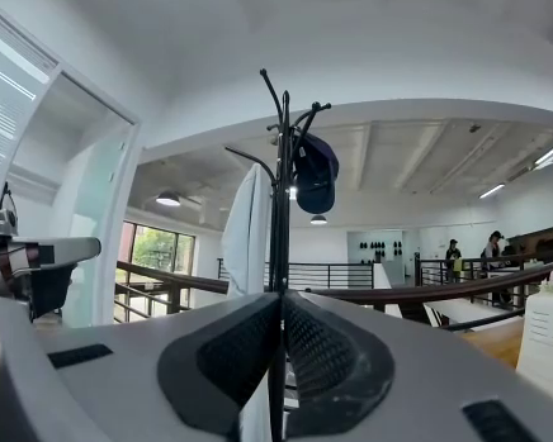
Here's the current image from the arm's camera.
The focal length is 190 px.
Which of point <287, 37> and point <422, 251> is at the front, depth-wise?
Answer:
Point <287, 37>.
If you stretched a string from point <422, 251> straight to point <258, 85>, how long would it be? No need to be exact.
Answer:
672cm.
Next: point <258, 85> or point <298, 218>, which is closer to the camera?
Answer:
Point <258, 85>.
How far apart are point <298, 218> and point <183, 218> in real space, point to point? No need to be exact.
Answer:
367cm.
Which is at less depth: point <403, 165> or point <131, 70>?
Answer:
Point <131, 70>.
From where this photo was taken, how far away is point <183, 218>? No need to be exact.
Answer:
502cm.
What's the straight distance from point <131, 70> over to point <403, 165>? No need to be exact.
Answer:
559cm.
